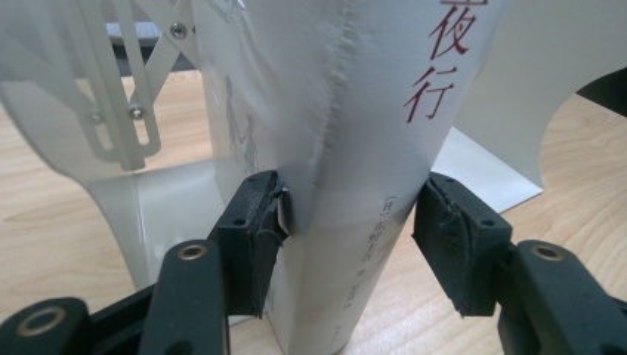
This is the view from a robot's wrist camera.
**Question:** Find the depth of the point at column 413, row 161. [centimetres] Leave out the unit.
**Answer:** 7.6

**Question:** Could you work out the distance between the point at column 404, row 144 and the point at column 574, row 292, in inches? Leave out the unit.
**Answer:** 1.6

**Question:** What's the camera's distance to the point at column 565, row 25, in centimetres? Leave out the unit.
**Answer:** 23.1

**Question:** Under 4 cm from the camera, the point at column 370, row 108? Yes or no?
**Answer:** No.

